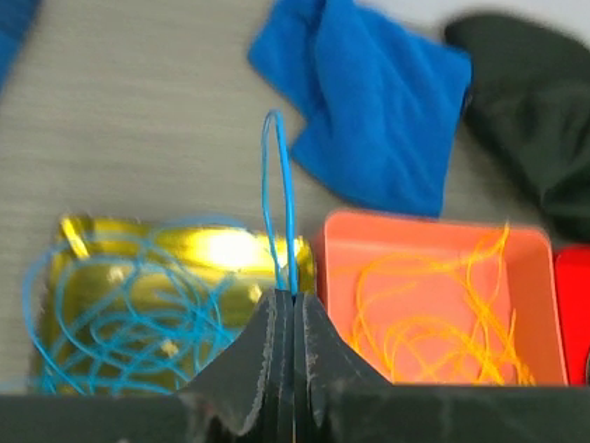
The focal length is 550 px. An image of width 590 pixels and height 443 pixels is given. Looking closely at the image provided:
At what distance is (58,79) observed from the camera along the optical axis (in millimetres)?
429

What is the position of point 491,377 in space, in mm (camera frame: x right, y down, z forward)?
(157, 125, 433)

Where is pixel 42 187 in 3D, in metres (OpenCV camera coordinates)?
(-0.183, -0.025, 0.400)

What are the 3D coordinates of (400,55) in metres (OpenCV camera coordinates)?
(0.087, -0.138, 0.460)

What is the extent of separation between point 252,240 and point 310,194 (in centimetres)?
7.8

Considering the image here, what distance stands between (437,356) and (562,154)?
18.8 centimetres

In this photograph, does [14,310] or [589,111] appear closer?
[14,310]

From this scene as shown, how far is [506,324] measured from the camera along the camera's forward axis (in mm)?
452

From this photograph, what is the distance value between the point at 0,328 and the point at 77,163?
12.9 cm

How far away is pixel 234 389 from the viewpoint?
0.081m

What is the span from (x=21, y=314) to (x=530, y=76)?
17.58 inches

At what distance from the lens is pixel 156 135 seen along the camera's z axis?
0.434 m

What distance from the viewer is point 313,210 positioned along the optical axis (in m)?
0.446

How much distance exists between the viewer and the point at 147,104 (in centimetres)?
44.0

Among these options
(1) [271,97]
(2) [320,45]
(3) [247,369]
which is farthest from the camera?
(1) [271,97]

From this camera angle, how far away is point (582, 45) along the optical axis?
52.1 cm

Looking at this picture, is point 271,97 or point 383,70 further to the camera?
point 271,97

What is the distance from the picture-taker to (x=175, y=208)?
42.1 cm

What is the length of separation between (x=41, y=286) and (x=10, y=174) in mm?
86

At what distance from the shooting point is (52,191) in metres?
0.401

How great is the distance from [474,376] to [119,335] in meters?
0.273

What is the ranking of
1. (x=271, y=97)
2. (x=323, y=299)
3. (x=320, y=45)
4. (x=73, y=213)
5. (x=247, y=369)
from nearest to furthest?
(x=247, y=369) < (x=323, y=299) < (x=73, y=213) < (x=320, y=45) < (x=271, y=97)

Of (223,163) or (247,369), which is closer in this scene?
(247,369)
